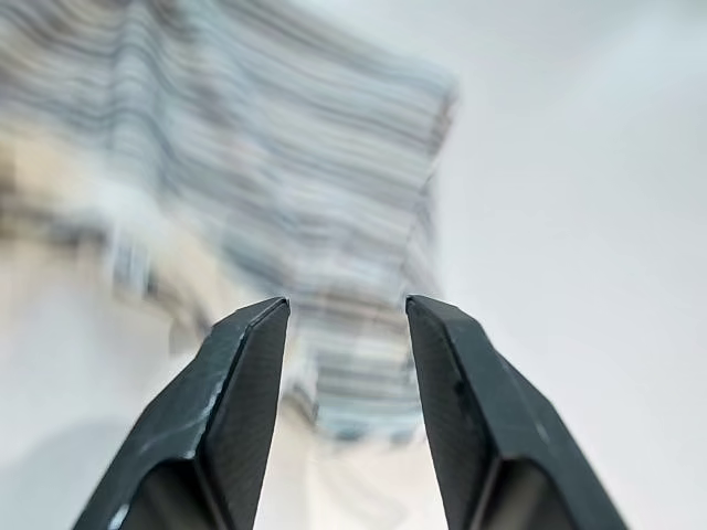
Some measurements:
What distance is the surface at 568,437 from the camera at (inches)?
Approx. 2.2 inches

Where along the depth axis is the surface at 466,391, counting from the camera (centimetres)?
Approx. 6.1 centimetres

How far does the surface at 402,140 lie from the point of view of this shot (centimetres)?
Approx. 22.4 centimetres

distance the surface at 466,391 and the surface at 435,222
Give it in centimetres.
Approx. 16.2 centimetres

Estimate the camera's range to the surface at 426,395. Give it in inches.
Approx. 3.2 inches

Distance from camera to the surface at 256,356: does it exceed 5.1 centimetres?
Yes

